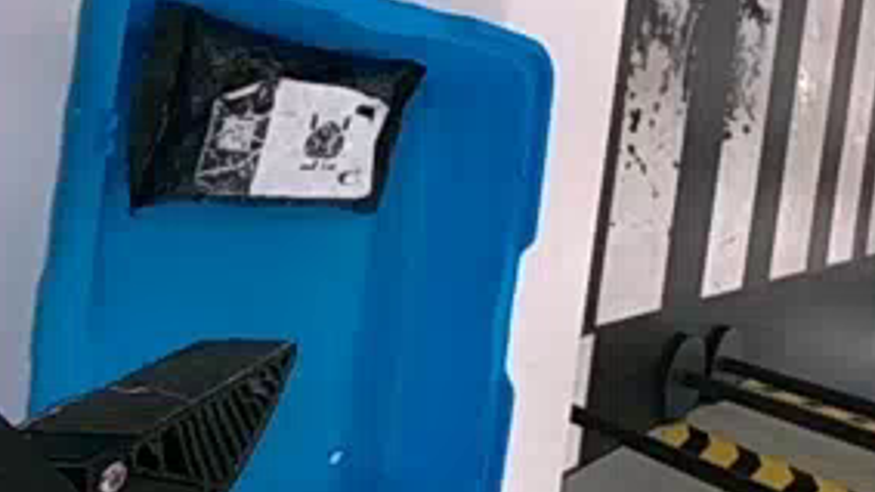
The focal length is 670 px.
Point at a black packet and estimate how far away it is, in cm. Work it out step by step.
Pixel: (267, 116)
Endpoints: (132, 100), (387, 164)
Size in pixels = √((387 − 132)² + (164 − 100)²) = 263 px
Real size ≈ 12.4 cm
Distance = focal length × real size / size in pixels = 670 × 12.4 / 263 = 31.6 cm
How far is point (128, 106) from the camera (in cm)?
26.8
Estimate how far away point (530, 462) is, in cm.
54.5
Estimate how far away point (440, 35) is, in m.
0.331
